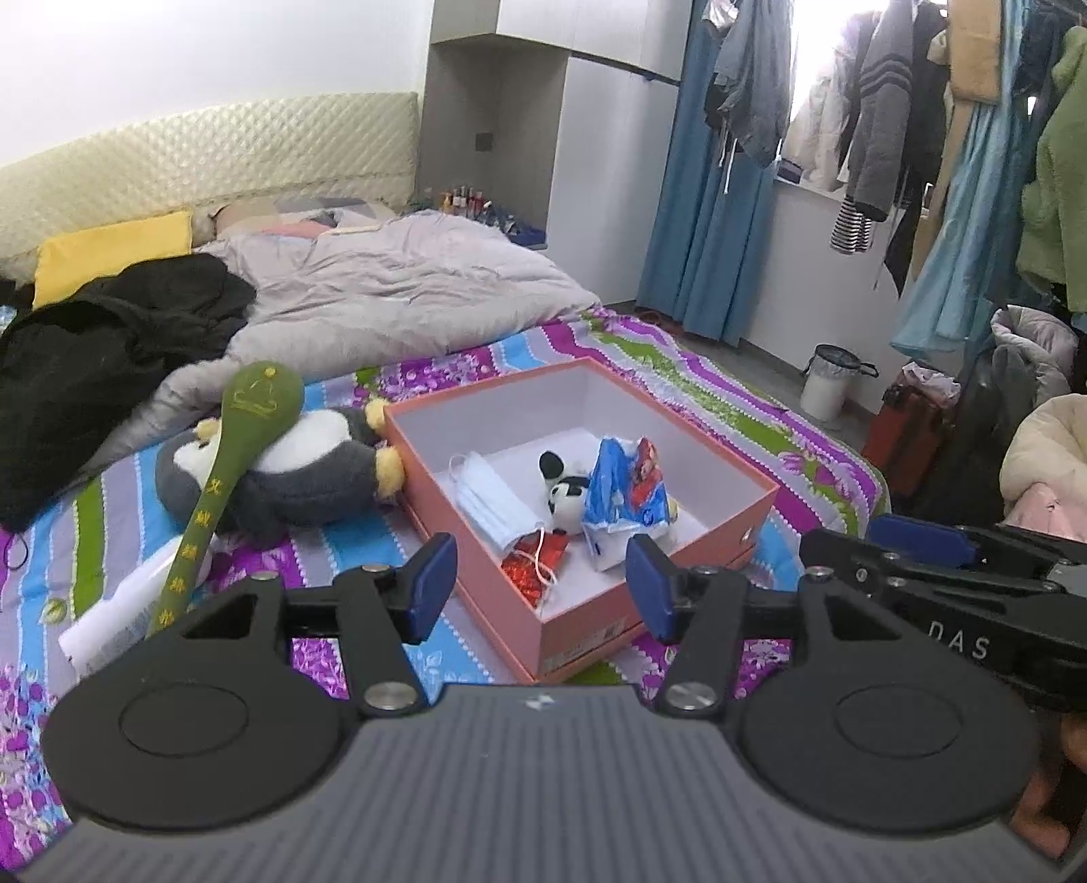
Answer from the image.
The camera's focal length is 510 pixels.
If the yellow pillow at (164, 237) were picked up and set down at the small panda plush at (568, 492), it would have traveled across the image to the right.
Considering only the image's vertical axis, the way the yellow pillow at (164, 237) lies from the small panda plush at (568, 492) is up.
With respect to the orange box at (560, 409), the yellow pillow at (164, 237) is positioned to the left in the frame.
